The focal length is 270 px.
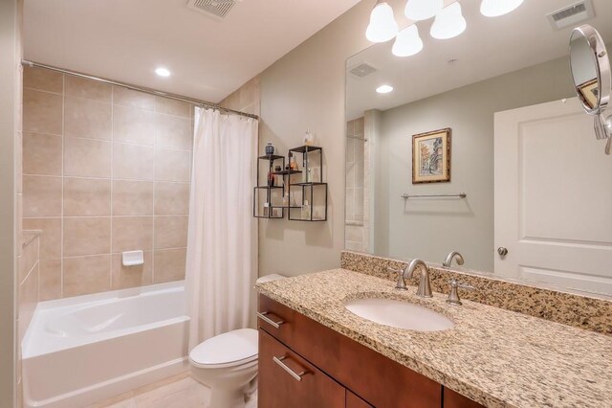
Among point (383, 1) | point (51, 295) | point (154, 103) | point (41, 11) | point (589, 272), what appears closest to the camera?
point (589, 272)

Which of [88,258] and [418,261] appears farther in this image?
[88,258]

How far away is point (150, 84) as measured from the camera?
2.64 metres

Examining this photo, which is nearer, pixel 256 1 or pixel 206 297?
pixel 256 1

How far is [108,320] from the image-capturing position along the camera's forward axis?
8.15ft

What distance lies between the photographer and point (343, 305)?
1043mm

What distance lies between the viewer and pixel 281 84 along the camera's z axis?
2.16 m

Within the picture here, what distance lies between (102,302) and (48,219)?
84 centimetres

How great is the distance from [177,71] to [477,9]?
2.22m

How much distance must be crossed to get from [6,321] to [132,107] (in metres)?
2.03

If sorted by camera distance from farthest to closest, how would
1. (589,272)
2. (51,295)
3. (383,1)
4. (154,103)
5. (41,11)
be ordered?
(154,103) > (51,295) > (41,11) > (383,1) > (589,272)

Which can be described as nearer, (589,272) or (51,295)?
(589,272)

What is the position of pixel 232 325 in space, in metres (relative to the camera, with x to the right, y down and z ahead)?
(-0.60, 1.00, 2.26)

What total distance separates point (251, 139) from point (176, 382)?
1.96 meters

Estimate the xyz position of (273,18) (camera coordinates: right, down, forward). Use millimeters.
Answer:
(-198, -1146, 1702)

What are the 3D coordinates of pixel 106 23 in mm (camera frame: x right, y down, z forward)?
(-1262, -1140, 1739)

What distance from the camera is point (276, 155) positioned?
218cm

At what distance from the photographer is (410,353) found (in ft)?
2.22

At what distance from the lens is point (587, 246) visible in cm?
88

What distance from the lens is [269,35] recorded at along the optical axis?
188 centimetres

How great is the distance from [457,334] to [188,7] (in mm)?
2035

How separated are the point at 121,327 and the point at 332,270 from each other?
218cm

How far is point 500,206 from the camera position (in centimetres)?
107
